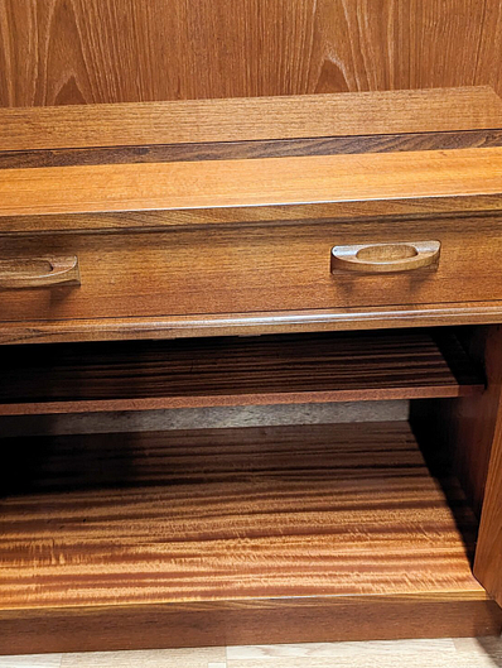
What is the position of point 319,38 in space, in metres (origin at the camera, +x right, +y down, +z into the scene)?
(0.09, -0.39, 1.07)

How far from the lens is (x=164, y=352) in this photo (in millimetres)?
1243

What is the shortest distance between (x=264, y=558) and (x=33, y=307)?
0.54 m

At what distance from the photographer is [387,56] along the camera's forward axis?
108cm

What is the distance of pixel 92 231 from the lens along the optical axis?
3.10ft

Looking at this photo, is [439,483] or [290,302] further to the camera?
[439,483]

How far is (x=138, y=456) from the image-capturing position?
1.44m

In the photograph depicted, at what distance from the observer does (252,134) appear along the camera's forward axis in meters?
1.10

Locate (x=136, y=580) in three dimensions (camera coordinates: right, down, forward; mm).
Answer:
(-176, 380, 1152)

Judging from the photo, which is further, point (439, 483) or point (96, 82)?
point (439, 483)

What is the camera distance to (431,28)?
1075mm

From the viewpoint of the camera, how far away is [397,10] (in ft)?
3.49

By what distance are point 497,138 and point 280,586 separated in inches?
28.2

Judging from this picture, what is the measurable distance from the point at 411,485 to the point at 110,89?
82cm

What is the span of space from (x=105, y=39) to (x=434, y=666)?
1.01 metres

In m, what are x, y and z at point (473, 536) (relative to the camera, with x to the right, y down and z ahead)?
(0.36, 0.33, 1.24)

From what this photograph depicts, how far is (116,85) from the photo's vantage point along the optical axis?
1070mm

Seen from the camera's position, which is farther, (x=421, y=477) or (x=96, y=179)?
(x=421, y=477)

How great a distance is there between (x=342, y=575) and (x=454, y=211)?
563 mm

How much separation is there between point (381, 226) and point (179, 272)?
0.84 ft

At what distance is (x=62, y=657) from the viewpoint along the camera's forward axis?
1.16 metres
